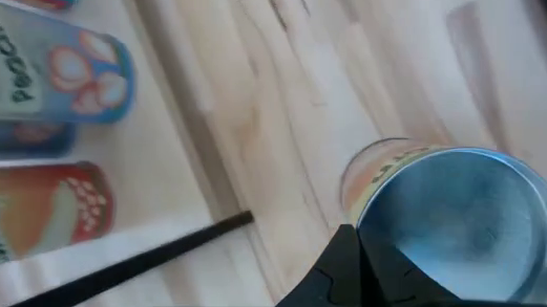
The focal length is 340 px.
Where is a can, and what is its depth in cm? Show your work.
Location: (44, 203)
Edge pixels: (40, 166), (46, 251)
Apparent span = √((46 − 40)² + (251 − 166)²) = 85 px
True span ≈ 5.9 cm
Depth = focal length × true span / apparent span = 340 × 5.9 / 85 = 23.6 cm
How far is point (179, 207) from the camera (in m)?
0.25
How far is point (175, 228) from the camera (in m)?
0.26
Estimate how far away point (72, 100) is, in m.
0.22
